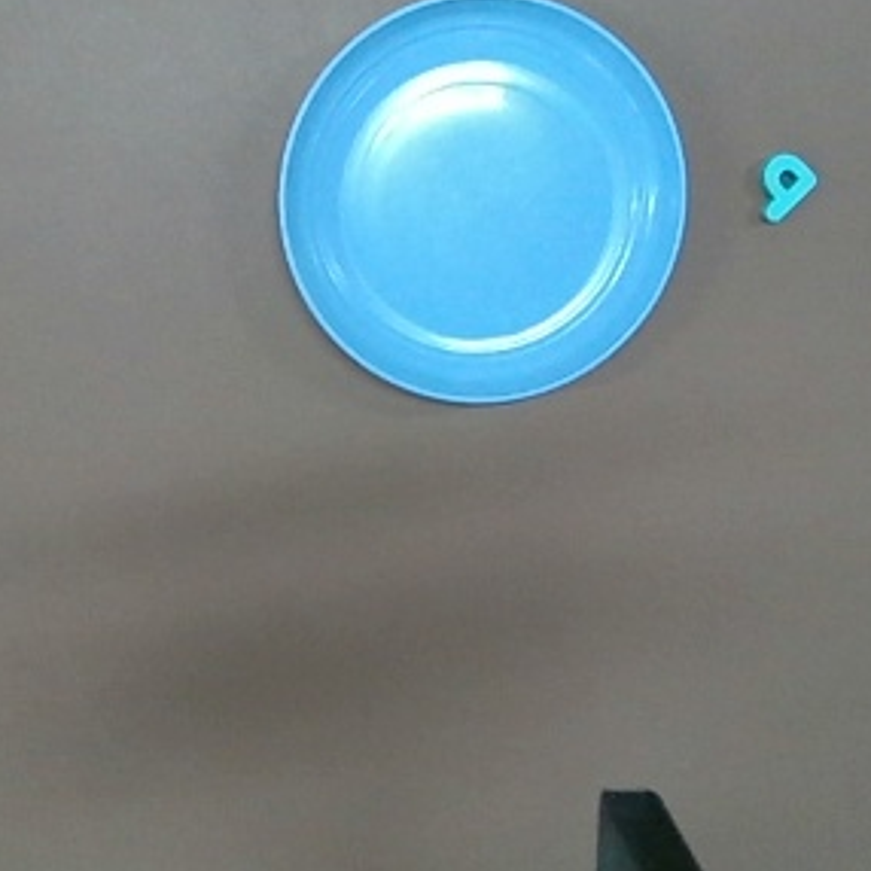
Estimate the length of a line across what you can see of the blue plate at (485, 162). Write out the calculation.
Actual span ≈ 19.4 cm
Edge pixels: (281, 196), (683, 196)
Span in pixels = 683 - 281 = 402 px
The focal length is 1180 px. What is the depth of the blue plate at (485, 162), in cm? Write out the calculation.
Distance = focal length · actual span / span in pixels = 1180 · 19.4 / 402 = 56.9 cm
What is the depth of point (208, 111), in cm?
58.3
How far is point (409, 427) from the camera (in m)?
0.608
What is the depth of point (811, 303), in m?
0.603
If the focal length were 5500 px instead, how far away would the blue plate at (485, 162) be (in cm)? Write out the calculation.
Distance = focal length · actual span / span in pixels = 5500 · 19.4 / 402 = 265.4 cm
